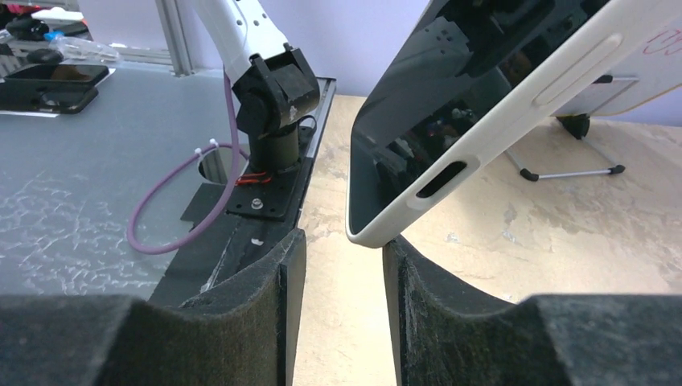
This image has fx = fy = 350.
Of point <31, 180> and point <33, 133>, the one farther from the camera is point <33, 133>.
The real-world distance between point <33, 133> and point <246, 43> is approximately 39 cm.
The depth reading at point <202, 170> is 46 cm.
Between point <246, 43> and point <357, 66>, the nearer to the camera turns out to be point <246, 43>.
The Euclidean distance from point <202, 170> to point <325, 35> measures 34 cm.
